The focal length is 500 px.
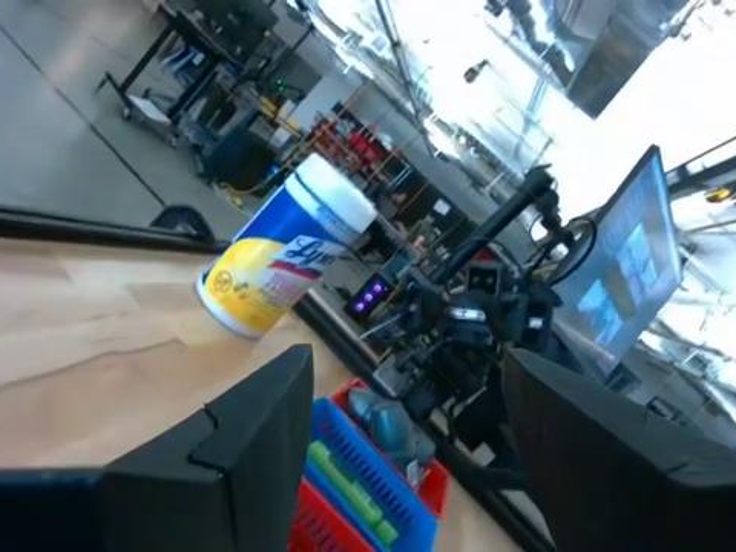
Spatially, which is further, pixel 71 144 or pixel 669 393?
pixel 669 393

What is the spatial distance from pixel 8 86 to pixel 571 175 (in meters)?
4.077

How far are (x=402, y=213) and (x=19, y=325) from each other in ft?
13.647

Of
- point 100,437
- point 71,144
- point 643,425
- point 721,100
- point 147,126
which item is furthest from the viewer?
point 147,126

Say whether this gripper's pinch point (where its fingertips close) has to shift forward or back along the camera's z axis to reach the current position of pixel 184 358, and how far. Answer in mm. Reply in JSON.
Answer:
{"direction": "forward", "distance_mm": 265}

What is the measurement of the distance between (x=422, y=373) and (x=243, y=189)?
3.269m

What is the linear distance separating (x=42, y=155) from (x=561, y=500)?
9.135 feet

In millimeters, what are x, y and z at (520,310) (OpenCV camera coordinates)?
(193, 44, 630)

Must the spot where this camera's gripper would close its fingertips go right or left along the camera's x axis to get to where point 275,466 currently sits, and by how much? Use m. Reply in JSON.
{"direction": "left", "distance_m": 0.024}

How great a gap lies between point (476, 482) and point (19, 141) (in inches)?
100.22

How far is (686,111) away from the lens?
10.543 feet

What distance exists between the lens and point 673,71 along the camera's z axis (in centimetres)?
310.0

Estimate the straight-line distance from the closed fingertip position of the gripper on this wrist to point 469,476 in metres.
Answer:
0.602

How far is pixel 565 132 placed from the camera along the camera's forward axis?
416.8cm

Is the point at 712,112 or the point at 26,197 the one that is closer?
the point at 26,197

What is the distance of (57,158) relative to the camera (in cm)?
239.4

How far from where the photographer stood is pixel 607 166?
404.4cm

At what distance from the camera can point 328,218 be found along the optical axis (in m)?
0.499

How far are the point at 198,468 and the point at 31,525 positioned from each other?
2.3 centimetres

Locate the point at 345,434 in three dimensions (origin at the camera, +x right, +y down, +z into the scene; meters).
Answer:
(-0.019, 0.132, 0.412)

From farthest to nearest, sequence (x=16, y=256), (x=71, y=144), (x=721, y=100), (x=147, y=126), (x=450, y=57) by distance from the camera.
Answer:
(x=450, y=57), (x=147, y=126), (x=721, y=100), (x=71, y=144), (x=16, y=256)

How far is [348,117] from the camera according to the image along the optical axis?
14.417 feet

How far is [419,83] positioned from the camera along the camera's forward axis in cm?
438.1

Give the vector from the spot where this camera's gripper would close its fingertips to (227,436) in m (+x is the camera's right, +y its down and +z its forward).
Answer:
(-0.028, 0.001, -0.044)

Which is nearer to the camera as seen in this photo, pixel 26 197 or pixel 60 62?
pixel 26 197

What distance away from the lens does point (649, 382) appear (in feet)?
12.875

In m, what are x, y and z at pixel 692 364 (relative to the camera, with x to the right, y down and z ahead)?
(2.509, 0.682, 3.820)
